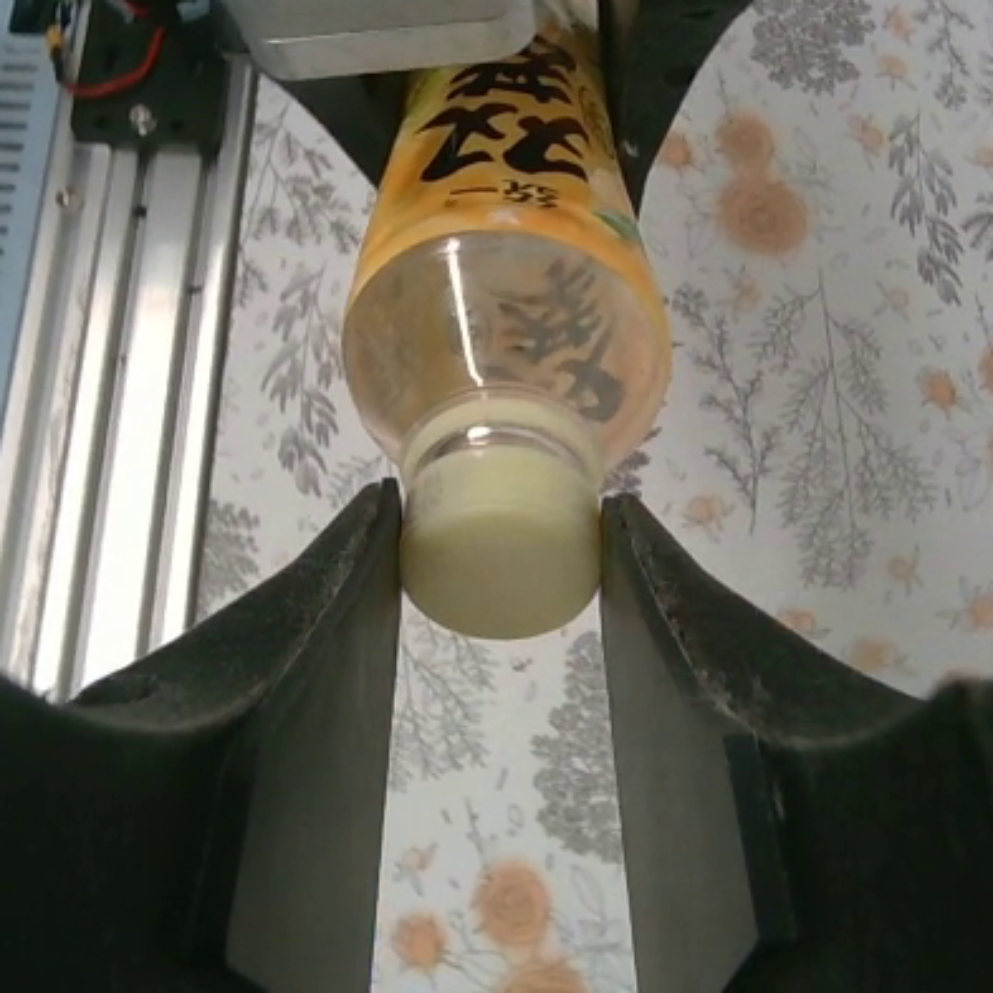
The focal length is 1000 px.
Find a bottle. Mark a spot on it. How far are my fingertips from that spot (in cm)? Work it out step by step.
Where the fingertips would meet: at (503, 510), depth ≈ 14.9 cm
Bottle: at (506, 349), depth ≈ 16.2 cm
Ahead = object depth − fingertip depth = 16.2 − 14.9 = 1.3 cm
Right of the fingertips ≈ 0.0 cm
Down from the fingertips ≈ -2.4 cm
Straight-line distance = √(ahead² + right² + down²) = √(1.3² + 0.0² + (-2.4)²) = 2.7 cm
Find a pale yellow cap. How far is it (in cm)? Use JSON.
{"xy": [501, 519], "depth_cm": 13.7}
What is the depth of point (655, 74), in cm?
21.6
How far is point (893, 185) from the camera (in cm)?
50.8
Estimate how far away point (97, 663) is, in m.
0.408
